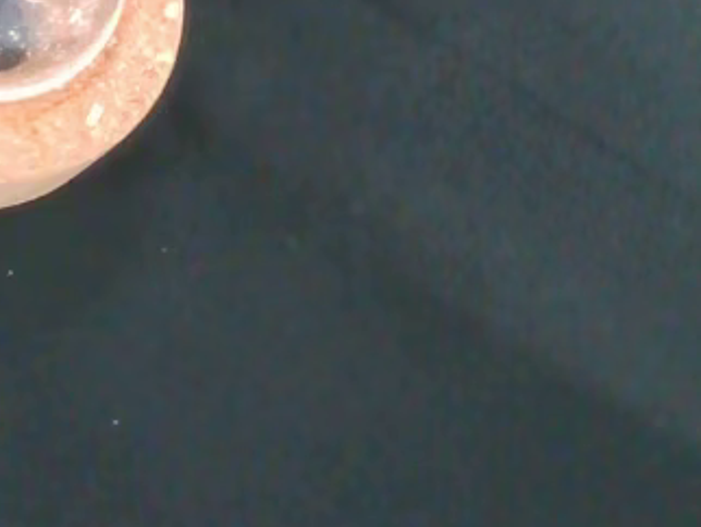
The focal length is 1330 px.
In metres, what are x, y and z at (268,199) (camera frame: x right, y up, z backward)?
(-0.018, 0.014, -0.290)

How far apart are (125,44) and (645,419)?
0.161 m

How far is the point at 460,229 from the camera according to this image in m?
0.313

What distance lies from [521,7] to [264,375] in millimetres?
118

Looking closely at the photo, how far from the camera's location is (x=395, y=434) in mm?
295

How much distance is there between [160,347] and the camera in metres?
0.272

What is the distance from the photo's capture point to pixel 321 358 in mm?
290

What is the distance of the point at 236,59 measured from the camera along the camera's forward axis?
0.292m

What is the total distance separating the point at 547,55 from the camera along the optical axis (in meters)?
0.335

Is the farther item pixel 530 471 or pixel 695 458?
pixel 695 458

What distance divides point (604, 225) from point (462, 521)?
8.4cm

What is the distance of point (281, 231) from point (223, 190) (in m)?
0.016

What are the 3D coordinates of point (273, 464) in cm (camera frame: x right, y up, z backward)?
(-1.6, -4.3, -28.0)

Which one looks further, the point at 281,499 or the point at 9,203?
the point at 281,499

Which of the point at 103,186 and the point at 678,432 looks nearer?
the point at 103,186

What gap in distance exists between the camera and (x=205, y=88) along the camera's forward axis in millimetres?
288

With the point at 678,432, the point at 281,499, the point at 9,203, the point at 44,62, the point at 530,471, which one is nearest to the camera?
the point at 44,62

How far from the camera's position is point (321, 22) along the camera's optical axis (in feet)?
0.999

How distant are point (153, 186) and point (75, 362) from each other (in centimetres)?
4.1

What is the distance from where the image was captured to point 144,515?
265 mm

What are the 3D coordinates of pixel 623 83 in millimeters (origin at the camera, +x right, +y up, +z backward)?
(70, 46, -345)

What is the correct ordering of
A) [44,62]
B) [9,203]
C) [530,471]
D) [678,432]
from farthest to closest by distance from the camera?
[678,432] > [530,471] > [9,203] > [44,62]
